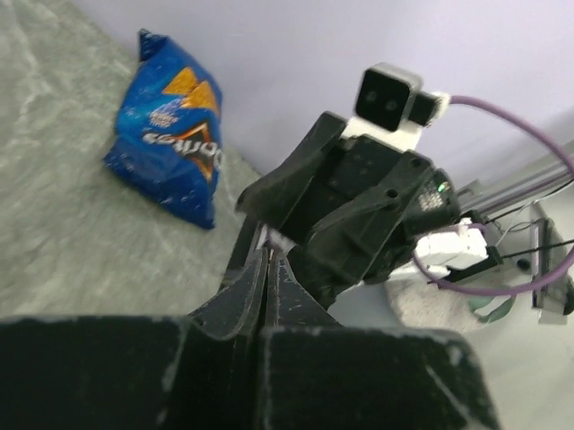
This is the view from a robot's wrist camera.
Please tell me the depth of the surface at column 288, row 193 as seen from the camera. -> 232 mm.
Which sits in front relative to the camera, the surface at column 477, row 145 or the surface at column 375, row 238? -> The surface at column 375, row 238.
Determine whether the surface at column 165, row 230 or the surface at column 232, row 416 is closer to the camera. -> The surface at column 232, row 416.
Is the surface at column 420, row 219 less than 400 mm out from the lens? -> Yes.
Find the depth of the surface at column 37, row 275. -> 333 mm.
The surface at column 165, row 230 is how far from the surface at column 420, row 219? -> 322 mm.
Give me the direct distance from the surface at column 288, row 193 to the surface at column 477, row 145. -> 584 mm.
